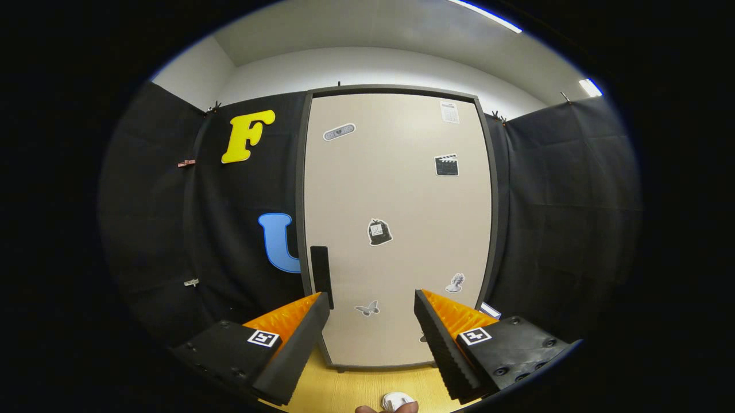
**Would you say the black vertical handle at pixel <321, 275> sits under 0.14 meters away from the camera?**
no

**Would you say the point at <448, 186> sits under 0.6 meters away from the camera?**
yes

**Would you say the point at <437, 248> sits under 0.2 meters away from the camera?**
no

